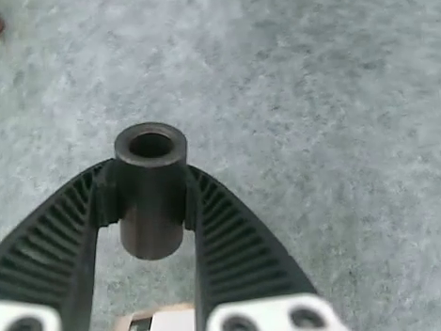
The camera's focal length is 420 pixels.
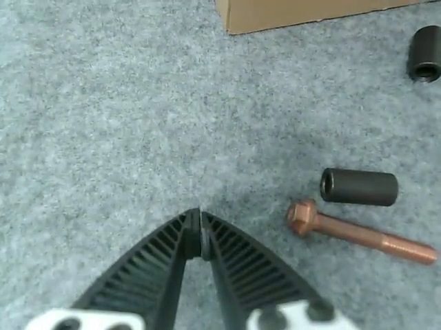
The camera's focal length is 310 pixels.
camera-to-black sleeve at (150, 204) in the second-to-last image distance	11.8 centimetres
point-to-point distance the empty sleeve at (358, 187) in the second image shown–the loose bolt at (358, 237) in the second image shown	2.5 centimetres
